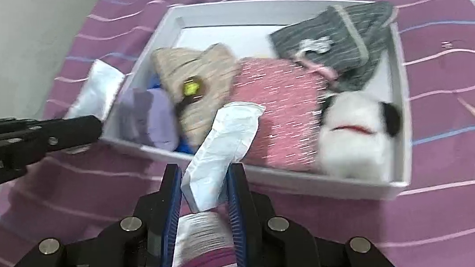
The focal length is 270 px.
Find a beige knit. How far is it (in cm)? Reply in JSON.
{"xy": [199, 70], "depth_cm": 23.8}
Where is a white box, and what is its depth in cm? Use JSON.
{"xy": [285, 180], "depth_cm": 17.9}
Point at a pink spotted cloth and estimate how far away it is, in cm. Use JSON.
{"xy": [281, 109], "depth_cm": 20.0}
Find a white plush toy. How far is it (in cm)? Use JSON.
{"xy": [352, 140], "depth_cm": 16.5}
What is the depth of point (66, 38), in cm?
51.9
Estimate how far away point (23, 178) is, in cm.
24.1
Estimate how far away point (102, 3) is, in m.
0.428
